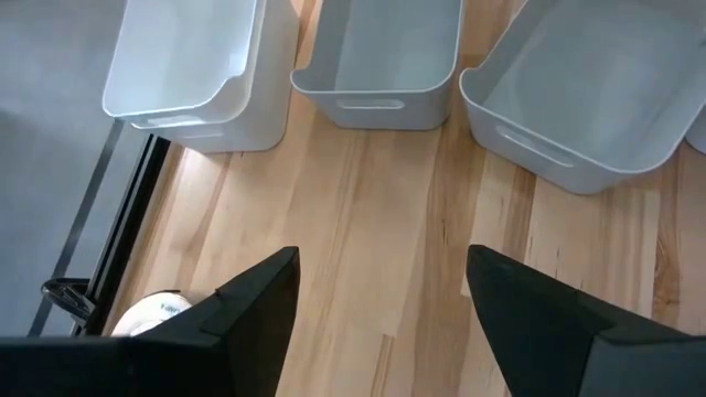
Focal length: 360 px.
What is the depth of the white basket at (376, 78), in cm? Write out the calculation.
Physical span ≈ 14.3 cm
Opposite edges: (310, 65), (455, 65)
Span in the image = 455 - 310 = 145 px
Depth = focal length × physical span / span in the image = 360 × 14.3 / 145 = 35.5 cm
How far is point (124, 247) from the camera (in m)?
0.40
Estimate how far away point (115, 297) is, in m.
0.40
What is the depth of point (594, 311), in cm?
6.5
